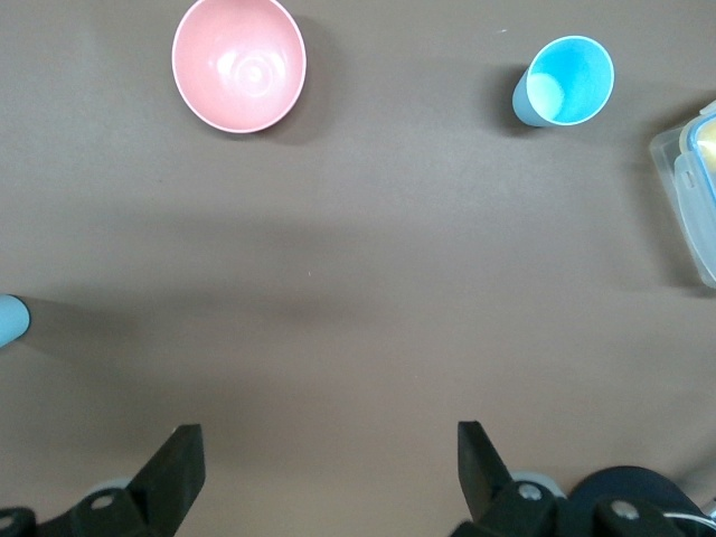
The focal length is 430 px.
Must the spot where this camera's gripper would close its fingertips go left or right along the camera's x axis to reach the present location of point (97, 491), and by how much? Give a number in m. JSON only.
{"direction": "left", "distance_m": 0.054}

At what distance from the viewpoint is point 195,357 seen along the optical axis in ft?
1.764

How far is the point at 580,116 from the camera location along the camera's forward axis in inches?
16.17

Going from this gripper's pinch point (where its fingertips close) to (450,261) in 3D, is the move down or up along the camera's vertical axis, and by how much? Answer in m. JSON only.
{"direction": "up", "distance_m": 0.070}

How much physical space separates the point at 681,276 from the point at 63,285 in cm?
73.5

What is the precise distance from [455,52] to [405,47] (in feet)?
0.176

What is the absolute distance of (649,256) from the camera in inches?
19.17

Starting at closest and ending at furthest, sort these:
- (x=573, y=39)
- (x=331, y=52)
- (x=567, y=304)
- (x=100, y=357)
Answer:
1. (x=573, y=39)
2. (x=331, y=52)
3. (x=567, y=304)
4. (x=100, y=357)

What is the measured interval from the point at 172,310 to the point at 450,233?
0.346 meters

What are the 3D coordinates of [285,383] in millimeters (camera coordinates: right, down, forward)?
(-93, 140, 538)

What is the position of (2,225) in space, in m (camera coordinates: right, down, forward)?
(-0.433, -0.054, 0.519)

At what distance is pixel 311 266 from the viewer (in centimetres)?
50.9

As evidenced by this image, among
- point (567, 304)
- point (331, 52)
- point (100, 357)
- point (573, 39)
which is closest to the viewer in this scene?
point (573, 39)

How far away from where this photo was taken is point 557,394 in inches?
20.57

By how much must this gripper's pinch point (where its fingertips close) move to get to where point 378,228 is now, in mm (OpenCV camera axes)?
(31, -107, 333)

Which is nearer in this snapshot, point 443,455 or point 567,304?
point 567,304

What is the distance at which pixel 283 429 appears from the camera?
550 millimetres

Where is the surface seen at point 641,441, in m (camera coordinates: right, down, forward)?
(0.346, 0.211, 0.529)

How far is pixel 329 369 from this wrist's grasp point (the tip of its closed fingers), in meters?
0.374

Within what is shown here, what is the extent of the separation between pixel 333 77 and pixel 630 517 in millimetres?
468

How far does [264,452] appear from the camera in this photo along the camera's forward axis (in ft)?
1.829

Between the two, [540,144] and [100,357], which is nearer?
[540,144]

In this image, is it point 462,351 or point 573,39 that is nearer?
point 573,39

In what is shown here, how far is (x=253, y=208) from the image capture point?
50.0 cm

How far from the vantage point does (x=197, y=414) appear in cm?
55.2

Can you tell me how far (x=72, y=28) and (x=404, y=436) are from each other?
609 mm

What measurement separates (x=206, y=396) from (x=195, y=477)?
1.440ft
